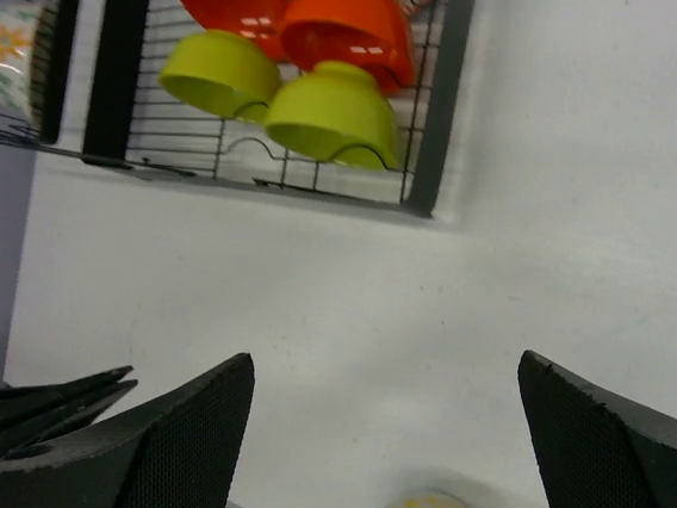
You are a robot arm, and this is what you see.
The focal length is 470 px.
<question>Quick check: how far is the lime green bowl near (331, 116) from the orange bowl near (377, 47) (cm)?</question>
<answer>approximately 8.0 cm</answer>
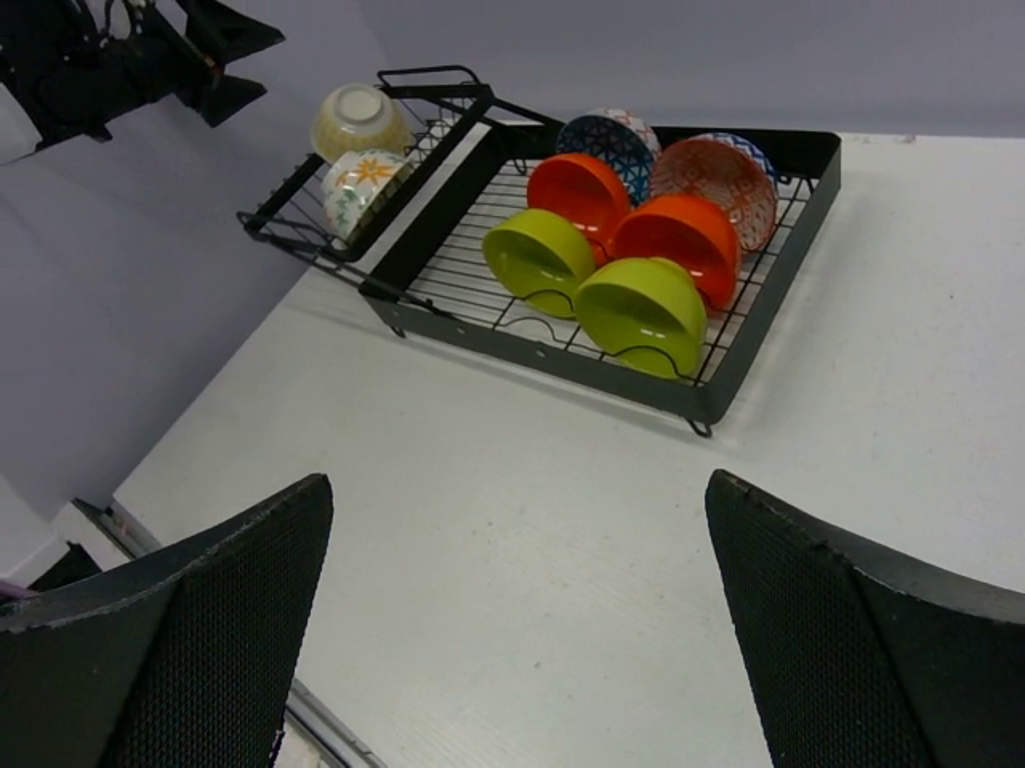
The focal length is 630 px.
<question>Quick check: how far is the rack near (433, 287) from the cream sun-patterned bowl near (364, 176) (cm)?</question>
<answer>approximately 14.9 cm</answer>
